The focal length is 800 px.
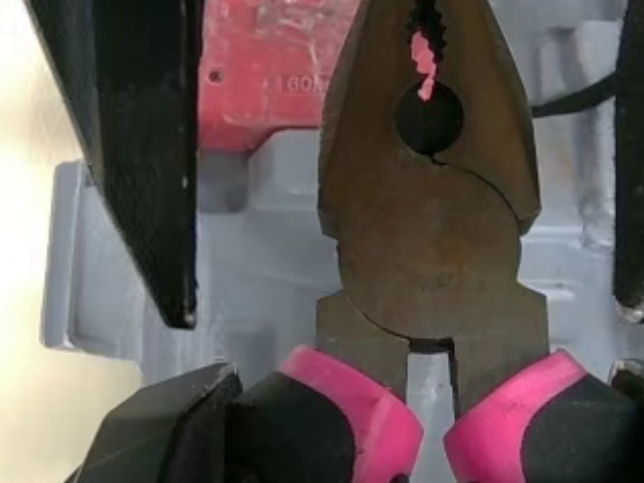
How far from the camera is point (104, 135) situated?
0.073 m

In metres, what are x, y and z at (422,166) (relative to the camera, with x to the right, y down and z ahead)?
(0.013, -0.010, 0.105)

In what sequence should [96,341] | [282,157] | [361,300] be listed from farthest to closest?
[282,157] > [96,341] > [361,300]

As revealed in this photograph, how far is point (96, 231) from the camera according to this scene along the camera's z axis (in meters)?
0.170

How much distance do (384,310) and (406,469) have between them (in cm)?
2.0

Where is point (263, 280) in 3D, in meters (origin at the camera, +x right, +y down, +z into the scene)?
(-0.013, 0.009, 0.185)

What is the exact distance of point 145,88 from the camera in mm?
73

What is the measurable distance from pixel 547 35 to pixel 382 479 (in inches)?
6.24

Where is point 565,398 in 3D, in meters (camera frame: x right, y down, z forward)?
(0.026, 0.017, 0.083)

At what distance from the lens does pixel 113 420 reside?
82 millimetres

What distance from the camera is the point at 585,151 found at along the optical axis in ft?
0.641

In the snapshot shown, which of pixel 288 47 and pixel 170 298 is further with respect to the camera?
pixel 288 47

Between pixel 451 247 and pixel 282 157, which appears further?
pixel 282 157

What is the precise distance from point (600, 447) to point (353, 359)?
1.11 inches

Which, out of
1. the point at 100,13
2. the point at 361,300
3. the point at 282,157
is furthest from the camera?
the point at 282,157

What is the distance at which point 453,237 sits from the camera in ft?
0.330

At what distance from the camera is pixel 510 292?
91mm

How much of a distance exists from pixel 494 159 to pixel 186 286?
0.046 meters

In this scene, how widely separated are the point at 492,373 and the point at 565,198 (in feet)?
0.377

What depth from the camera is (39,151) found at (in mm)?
204

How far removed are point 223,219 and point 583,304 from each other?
8.7cm

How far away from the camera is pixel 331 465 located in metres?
0.081
